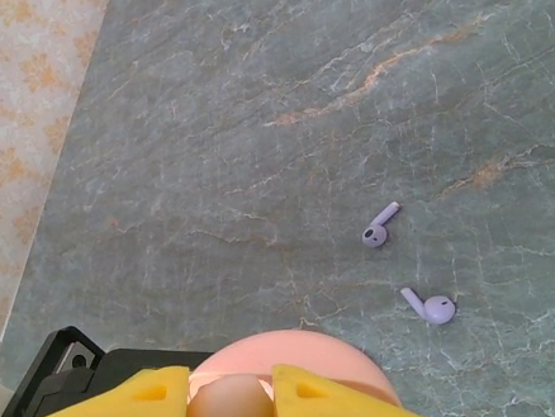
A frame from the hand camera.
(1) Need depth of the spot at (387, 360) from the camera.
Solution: 31 centimeters
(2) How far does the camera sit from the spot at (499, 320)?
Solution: 28 centimeters
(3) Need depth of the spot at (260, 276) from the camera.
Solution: 38 centimeters
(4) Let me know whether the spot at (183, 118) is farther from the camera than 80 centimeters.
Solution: No
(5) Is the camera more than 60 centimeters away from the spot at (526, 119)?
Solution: No
